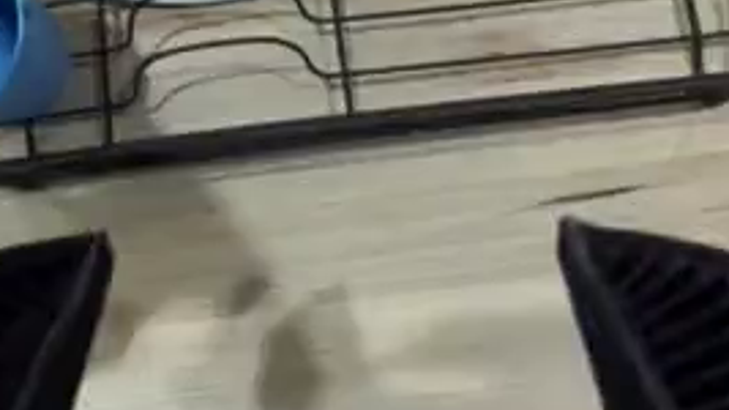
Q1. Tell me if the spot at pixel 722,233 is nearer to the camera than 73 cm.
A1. Yes

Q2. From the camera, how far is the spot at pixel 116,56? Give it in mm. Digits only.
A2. 467

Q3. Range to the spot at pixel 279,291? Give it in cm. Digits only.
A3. 44.9

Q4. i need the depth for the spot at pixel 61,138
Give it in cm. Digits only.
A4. 45.8

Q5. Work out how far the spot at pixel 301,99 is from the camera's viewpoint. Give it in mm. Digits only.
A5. 465

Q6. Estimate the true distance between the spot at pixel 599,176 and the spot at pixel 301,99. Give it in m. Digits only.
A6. 0.141

